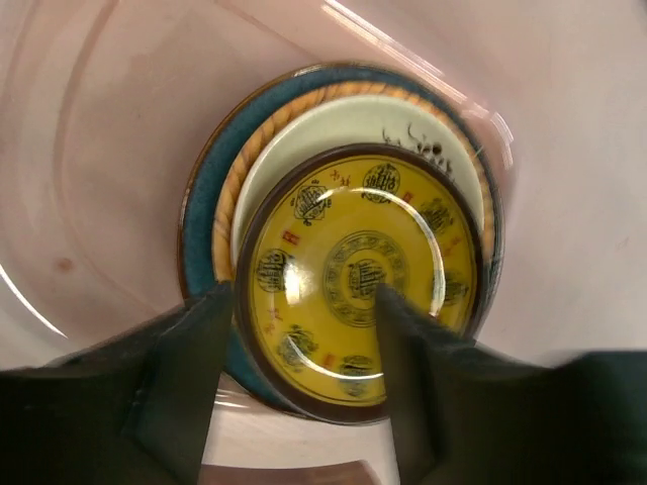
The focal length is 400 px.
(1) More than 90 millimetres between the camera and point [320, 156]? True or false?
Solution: True.
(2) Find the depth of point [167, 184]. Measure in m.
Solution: About 0.226 metres.
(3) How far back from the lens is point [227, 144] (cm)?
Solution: About 19.2 centimetres.
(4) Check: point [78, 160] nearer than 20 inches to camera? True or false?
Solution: True.
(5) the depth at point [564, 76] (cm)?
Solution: About 32.8 centimetres.
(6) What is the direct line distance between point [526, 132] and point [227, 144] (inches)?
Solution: About 9.9 inches.
